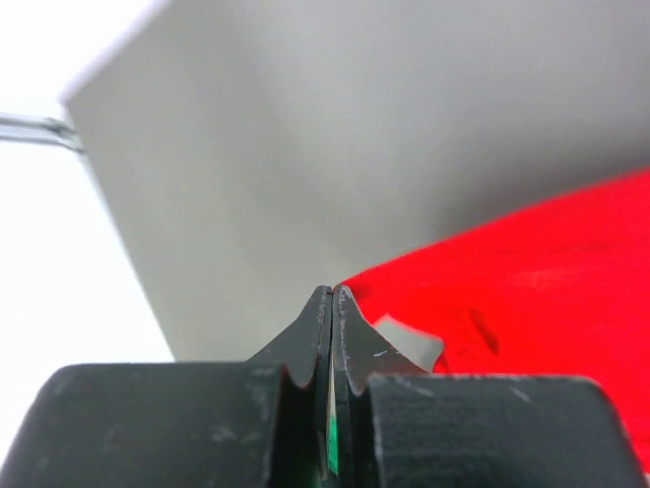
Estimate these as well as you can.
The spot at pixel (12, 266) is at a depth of 0.450m.
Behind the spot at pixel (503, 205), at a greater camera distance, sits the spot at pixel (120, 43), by 0.126m.
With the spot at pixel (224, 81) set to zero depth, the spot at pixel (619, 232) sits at -0.145m.
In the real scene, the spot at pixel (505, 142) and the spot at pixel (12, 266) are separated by 0.536m, point to point.
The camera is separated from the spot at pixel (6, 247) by 0.452m.
